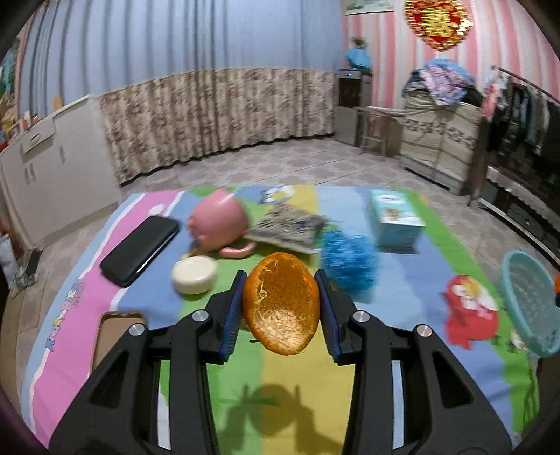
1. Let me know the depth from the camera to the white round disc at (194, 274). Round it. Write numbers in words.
nine inches
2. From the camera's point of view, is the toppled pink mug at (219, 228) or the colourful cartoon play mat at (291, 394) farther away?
the toppled pink mug
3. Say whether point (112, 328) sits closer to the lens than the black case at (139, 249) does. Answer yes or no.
yes
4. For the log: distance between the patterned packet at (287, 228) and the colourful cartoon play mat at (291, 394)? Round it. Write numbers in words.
nine inches
